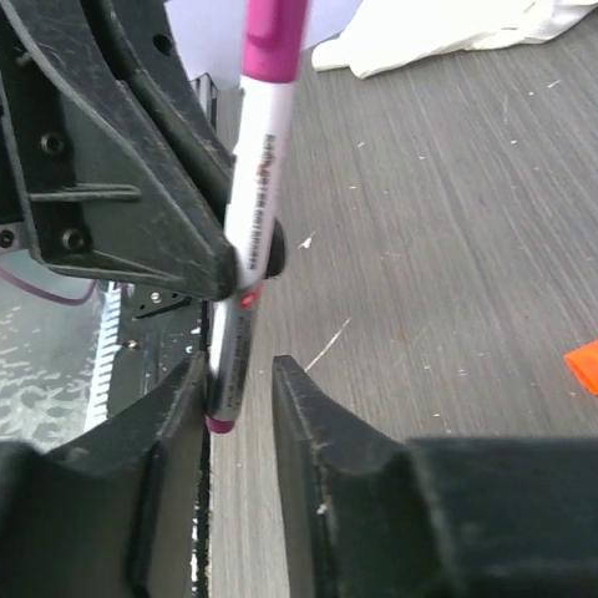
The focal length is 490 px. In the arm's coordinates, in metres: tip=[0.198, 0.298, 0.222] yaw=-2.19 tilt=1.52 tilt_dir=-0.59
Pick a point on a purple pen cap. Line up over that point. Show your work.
Purple pen cap: pixel (274, 21)
Where the gripper would land: (237, 363)
Gap right in the image ≈ 0.047 m
Gap up in the image ≈ 0.012 m
Image right, in the arm's axes = (cos(yaw), sin(yaw)) = (cos(-2.19), sin(-2.19)) = (-0.580, -0.814)
Image up, in the arm's axes = (-sin(yaw), cos(yaw)) = (0.814, -0.580)
Move = gap right · image right + gap up · image up = 0.047 · (-0.580, -0.814) + 0.012 · (0.814, -0.580) = (-0.017, -0.045) m
Target = tip + move = (0.198, 0.298) + (-0.017, -0.045) = (0.181, 0.253) m
Distance to move = √((-0.017)² + (-0.045)²) = 0.048 m
Lined up before moving (within 0.02 m)? 0.048 ≥ 0.02, so no
